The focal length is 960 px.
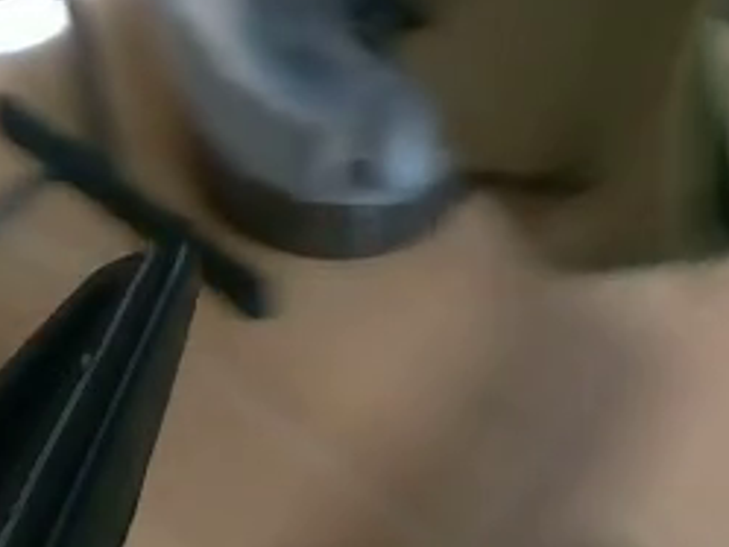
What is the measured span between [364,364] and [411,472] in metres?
0.12

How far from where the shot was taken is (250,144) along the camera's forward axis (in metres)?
0.83

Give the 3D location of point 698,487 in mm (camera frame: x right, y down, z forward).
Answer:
(323, 206, 890)

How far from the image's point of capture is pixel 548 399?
3.059 feet

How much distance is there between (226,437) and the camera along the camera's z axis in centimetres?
89.9

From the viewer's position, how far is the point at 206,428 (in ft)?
2.97

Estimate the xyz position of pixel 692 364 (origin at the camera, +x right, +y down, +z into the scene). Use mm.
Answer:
(340, 93, 959)

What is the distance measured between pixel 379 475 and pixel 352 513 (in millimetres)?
43

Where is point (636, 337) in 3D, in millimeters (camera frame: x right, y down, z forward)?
(284, 67, 972)

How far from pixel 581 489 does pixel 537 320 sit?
0.605 ft

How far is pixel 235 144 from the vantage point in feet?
2.80

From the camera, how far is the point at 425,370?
94.3cm

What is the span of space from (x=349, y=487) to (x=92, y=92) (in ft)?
1.78

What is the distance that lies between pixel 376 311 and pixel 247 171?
197 millimetres

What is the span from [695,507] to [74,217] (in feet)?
2.25

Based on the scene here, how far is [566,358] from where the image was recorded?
3.138 ft

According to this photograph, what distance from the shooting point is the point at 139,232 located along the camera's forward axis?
1.00m

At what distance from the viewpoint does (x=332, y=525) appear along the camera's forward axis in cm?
86.0
